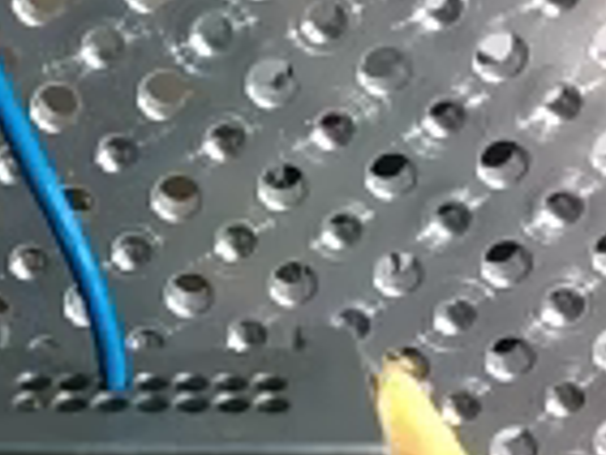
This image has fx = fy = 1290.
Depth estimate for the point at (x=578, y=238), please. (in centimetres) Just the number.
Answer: 25.1
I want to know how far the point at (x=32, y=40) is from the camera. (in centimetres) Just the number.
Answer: 23.0
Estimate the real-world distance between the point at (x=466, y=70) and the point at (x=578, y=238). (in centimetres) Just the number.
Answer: 4.0
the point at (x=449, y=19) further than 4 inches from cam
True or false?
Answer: True.
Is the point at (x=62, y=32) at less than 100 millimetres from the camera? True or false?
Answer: False.
